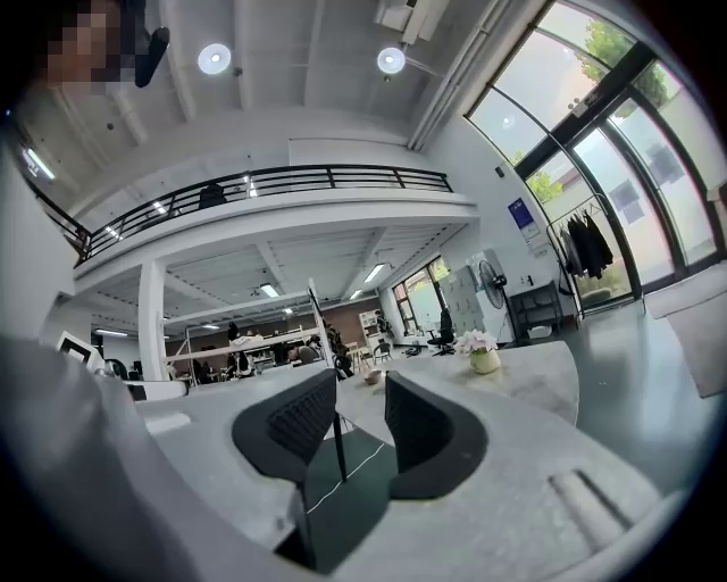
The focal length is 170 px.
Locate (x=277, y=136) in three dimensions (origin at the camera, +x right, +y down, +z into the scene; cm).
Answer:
(-184.5, -341.8, 294.8)

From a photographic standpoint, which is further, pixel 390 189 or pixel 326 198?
pixel 390 189

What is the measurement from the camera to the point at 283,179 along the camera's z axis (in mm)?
2345

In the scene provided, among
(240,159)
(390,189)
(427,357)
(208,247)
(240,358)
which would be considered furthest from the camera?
(240,159)

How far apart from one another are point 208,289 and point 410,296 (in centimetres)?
596.2

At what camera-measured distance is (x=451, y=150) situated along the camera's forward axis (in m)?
3.042

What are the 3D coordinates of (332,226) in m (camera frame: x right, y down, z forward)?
(-0.354, -0.802, 2.194)

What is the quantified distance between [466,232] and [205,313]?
471.8 cm

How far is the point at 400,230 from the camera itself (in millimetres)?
3364

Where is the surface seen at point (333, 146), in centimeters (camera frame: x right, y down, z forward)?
(-55.3, -305.5, 308.9)

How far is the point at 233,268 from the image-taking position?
2.802 metres

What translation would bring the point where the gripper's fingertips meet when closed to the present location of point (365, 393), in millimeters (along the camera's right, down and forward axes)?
(38, 489, 686)

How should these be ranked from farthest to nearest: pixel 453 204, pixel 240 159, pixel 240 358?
pixel 240 159, pixel 453 204, pixel 240 358

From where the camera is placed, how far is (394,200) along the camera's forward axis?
2435 mm

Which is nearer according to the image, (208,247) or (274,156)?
(208,247)

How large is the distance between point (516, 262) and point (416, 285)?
3.591m

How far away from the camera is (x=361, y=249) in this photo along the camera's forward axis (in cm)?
374.5

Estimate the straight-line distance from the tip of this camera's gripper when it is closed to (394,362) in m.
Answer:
1.282

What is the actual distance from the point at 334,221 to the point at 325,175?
1162mm

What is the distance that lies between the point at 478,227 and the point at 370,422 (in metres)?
3.911

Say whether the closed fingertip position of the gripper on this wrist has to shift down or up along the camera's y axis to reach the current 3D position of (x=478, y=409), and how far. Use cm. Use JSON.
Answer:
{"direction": "down", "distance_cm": 28.8}

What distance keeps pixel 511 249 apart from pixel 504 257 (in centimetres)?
20.7

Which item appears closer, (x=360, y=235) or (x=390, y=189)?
(x=390, y=189)

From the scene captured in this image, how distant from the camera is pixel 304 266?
3.719 m

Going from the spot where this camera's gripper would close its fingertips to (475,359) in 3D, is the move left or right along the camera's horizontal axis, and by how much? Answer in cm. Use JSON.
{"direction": "right", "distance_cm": 47.1}

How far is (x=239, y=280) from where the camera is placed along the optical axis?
3.276m

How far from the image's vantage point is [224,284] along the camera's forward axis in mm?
3225
